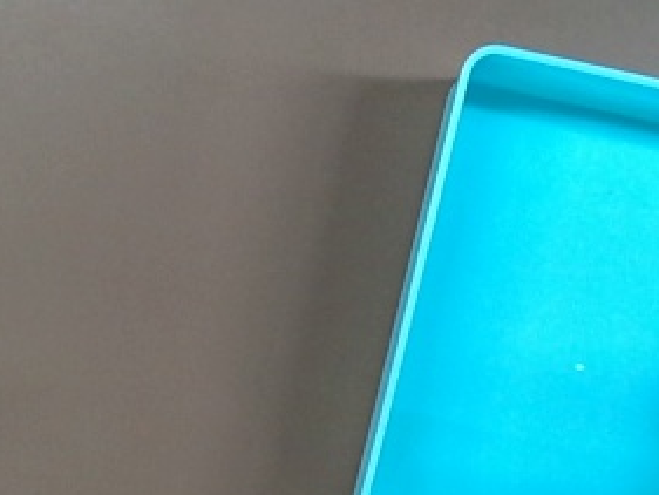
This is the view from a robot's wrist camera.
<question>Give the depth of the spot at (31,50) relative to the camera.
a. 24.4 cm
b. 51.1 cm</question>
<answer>b</answer>
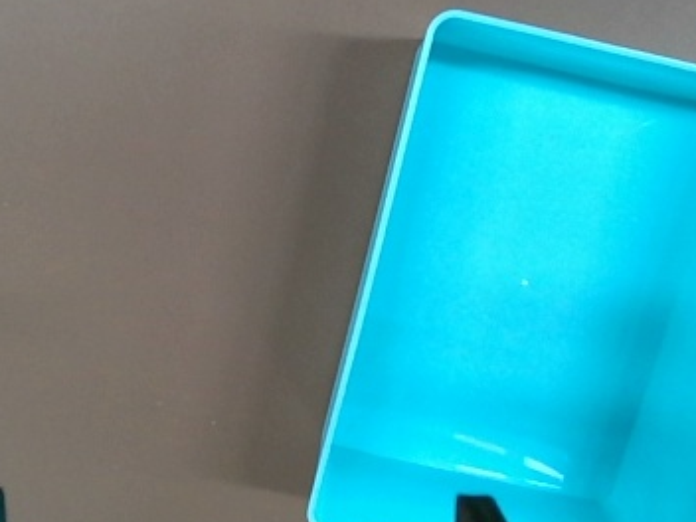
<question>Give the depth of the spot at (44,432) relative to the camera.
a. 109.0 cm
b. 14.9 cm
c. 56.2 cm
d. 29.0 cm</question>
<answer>c</answer>
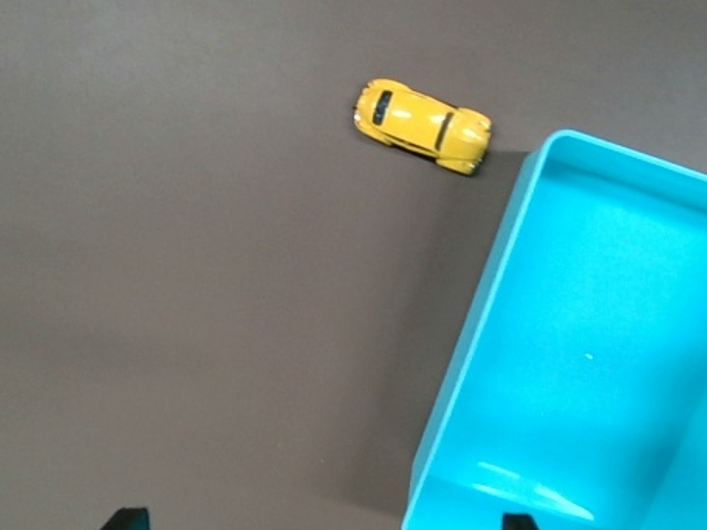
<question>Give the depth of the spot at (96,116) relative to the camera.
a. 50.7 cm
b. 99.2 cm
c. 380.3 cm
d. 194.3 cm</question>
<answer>a</answer>
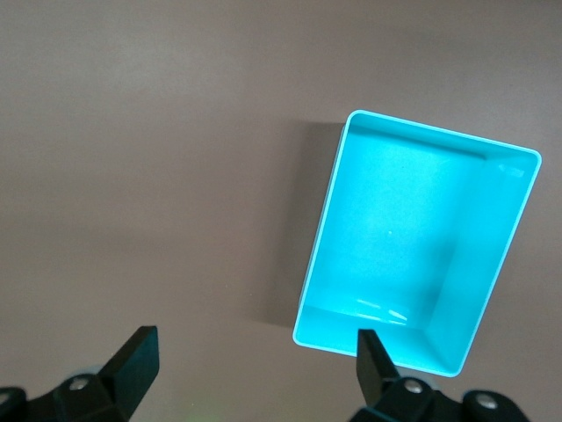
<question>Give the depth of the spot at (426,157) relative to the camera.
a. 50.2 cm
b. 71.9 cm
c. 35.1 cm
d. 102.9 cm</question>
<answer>a</answer>
